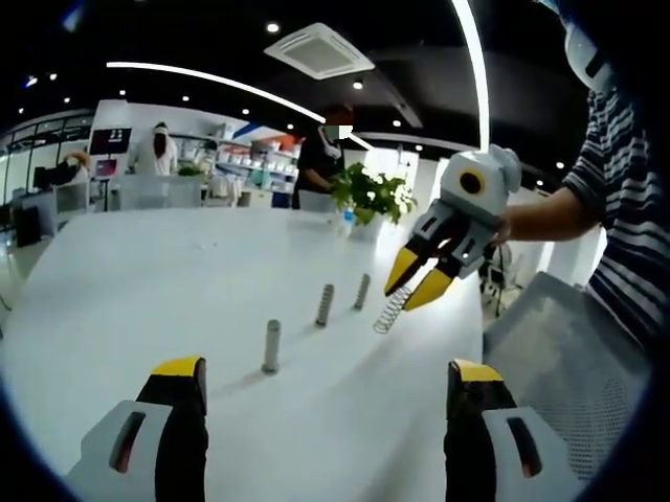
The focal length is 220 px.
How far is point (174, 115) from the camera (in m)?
3.15
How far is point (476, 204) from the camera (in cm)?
18.3
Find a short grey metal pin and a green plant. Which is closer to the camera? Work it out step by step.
Short grey metal pin: pixel (270, 363), depth ≈ 18.5 cm
Green plant: pixel (380, 194), depth ≈ 87.6 cm
Comparison: 18.5 < 87.6
Answer: short grey metal pin
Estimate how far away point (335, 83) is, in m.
3.09
